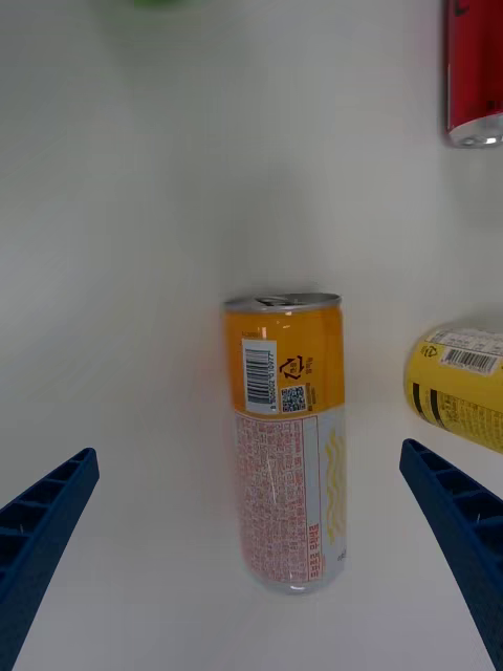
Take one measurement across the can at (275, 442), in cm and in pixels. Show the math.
Real size ≈ 4.7 cm
Endpoints: (236, 444), (344, 441)
Apparent size = sqrt((344 - 236)^2 + (444 - 441)^2) = 108 px
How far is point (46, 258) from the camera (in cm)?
16.5
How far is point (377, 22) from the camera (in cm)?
21.0
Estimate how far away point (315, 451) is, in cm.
17.1
